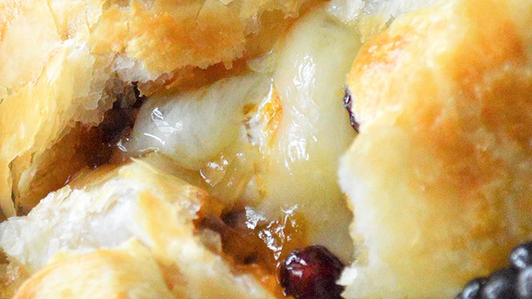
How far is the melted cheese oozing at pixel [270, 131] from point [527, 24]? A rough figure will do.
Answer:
About 0.04 metres
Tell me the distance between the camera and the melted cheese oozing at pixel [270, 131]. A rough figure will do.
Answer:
About 0.26 metres
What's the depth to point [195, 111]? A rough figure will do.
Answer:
About 0.26 metres
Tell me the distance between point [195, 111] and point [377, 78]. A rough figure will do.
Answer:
About 0.03 metres
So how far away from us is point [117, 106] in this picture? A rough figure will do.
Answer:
About 0.27 metres
